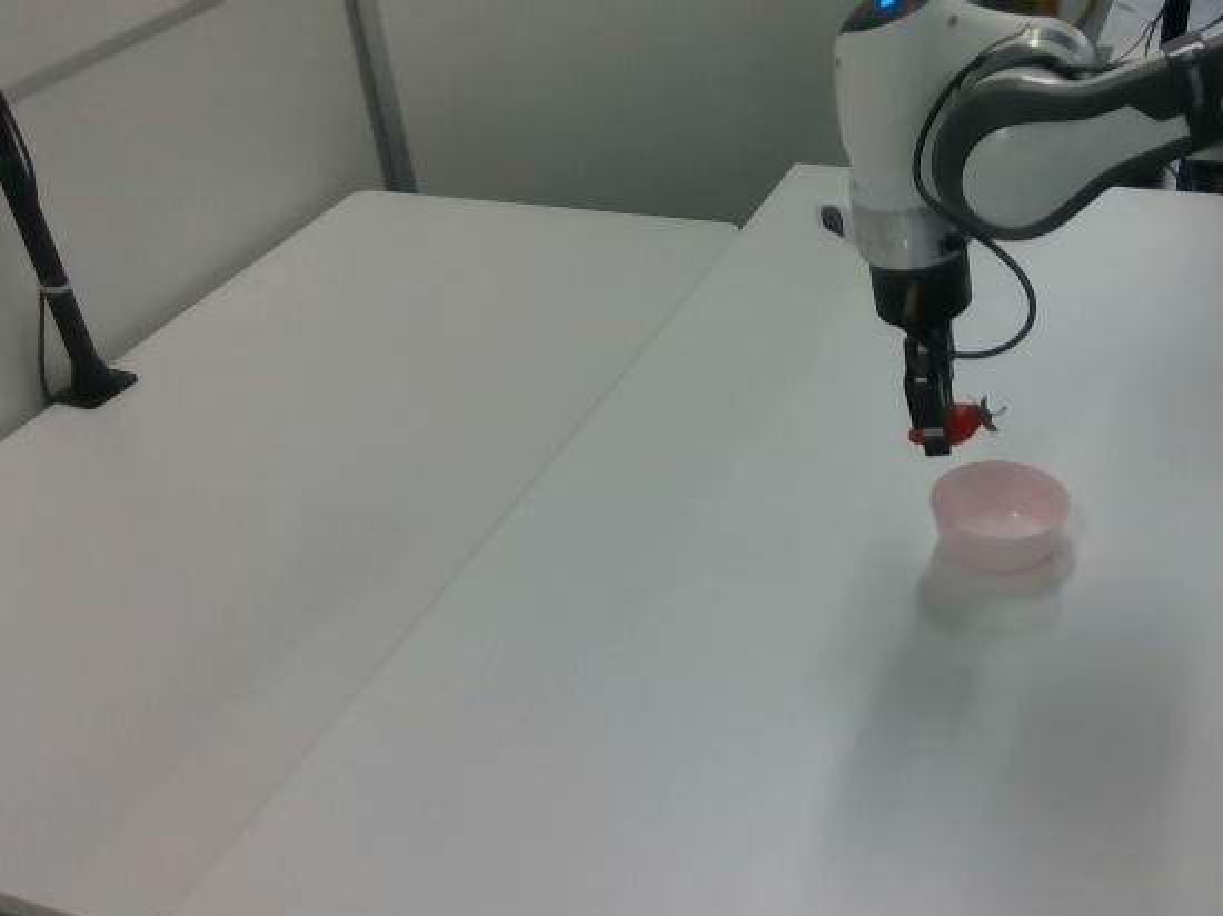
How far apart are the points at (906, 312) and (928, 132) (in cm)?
14.3
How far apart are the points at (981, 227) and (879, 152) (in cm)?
10.7
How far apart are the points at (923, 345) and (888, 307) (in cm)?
4.0
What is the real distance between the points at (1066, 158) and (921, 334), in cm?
22.4
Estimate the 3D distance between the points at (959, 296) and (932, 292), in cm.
2.5
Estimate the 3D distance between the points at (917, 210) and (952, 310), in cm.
9.4
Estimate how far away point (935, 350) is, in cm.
102.7
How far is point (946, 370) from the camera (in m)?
1.053
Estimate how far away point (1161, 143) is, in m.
0.812
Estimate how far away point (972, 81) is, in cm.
87.5
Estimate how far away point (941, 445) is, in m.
1.087
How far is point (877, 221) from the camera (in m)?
0.968
